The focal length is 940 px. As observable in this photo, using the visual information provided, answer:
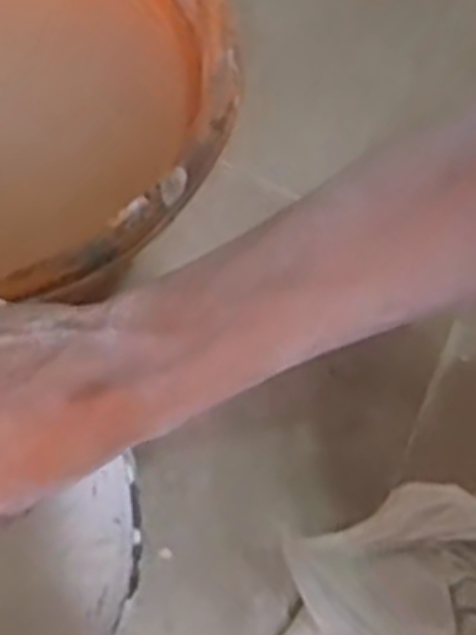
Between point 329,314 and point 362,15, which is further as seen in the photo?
point 362,15

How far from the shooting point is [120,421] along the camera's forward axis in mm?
356

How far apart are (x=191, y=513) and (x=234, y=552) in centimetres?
3.3

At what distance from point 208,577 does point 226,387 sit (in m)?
0.27

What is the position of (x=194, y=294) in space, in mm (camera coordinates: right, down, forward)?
(-16, -9, 354)

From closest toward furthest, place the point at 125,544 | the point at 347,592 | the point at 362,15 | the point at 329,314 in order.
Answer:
the point at 329,314 < the point at 125,544 < the point at 347,592 < the point at 362,15

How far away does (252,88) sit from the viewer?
679mm

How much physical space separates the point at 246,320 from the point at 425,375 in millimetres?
316

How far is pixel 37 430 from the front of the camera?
1.165 feet

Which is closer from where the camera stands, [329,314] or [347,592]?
[329,314]

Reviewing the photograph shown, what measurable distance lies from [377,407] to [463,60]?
11.16 inches

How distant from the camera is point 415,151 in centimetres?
31.2

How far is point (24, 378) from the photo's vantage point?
1.174 feet

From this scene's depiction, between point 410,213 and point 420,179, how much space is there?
0.039 feet

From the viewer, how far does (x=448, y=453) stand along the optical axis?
24.64 inches

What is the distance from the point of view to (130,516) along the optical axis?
1.530ft

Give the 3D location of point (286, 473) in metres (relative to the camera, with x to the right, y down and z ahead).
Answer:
(0.027, 0.091, 0.605)

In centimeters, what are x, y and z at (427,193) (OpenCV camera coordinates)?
(6.2, -4.1, 31.5)

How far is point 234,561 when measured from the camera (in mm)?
592

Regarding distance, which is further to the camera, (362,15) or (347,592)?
(362,15)

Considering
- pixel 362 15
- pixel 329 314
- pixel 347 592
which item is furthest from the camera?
pixel 362 15

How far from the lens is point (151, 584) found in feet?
1.91

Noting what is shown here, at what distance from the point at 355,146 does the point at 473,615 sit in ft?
1.01
